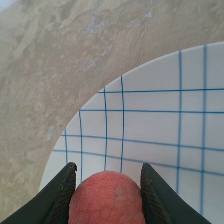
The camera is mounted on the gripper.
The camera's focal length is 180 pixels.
The red fruit seen at <107, 198> sits 74 millimetres from the camera.
The picture puts the white plate seen at <201, 122> at a depth of 101 millimetres.
Seen from the camera, pixel <95, 160> lies at a depth of 131 millimetres.
As the crow flies, the white plate seen at <201, 122> to the red fruit seen at <107, 198> is 65 millimetres.
Out of pixel <198, 117> and the beige desk seen at <19, 93>, the one further from the camera is the beige desk seen at <19, 93>.
As for pixel <116, 106> and pixel <42, 169>, the farther away is pixel <42, 169>.
